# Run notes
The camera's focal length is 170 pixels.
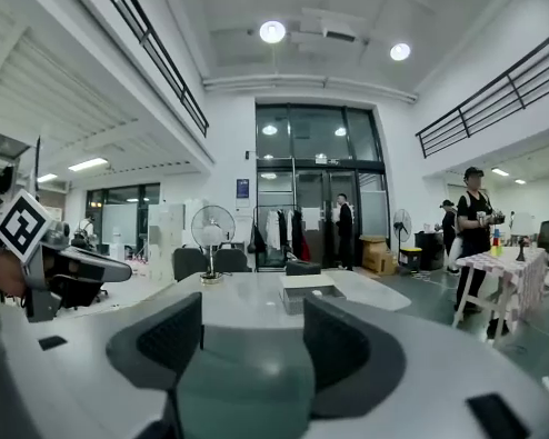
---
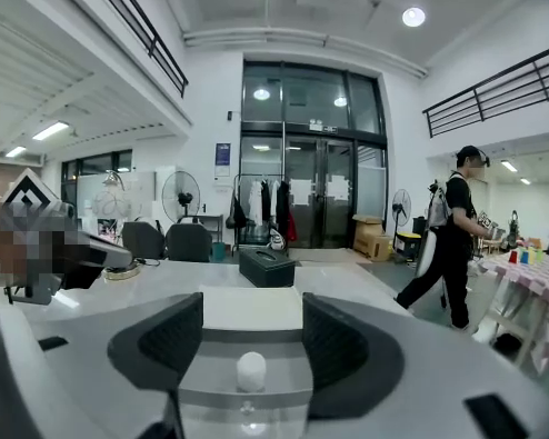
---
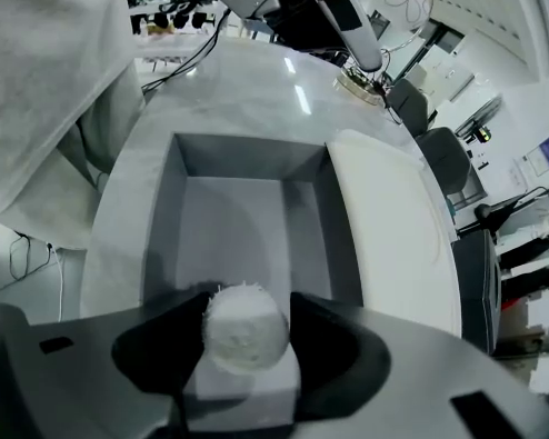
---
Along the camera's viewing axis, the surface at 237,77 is 0.25 metres out.
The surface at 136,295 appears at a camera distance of 0.10 metres.
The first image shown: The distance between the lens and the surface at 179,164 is 3.49 metres.
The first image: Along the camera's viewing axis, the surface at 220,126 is 3.67 metres out.
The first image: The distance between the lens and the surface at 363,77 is 3.55 metres.
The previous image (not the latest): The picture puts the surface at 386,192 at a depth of 3.76 metres.
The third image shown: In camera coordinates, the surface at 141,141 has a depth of 0.14 metres.
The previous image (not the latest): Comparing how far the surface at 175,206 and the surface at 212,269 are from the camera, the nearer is the surface at 212,269.
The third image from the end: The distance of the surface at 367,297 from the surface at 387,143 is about 4.75 metres.
